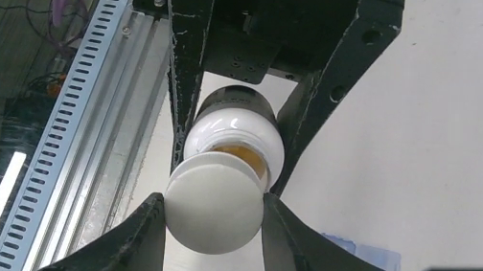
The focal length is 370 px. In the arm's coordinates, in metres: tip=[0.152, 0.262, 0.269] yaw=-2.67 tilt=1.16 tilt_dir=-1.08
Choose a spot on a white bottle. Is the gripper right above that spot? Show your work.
White bottle: pixel (227, 174)
Where the gripper would land: (215, 202)
Gap right in the picture: about 0.005 m
Gap up in the picture: about 0.008 m
Picture right, in the arm's axes = (cos(yaw), sin(yaw)) = (cos(-2.67), sin(-2.67)) = (-0.891, -0.454)
Picture up, in the arm's axes = (-sin(yaw), cos(yaw)) = (0.454, -0.891)
Move = gap right * picture right + gap up * picture up = 0.005 * (-0.891, -0.454) + 0.008 * (0.454, -0.891) = (-0.001, -0.009) m
New position = tip + move = (0.152, 0.262) + (-0.001, -0.009) = (0.151, 0.253) m
Distance to move = sqrt((-0.001)^2 + (-0.009)^2) = 0.009 m
Lined up (within 0.02 m)? 0.009 < 0.02, so yes
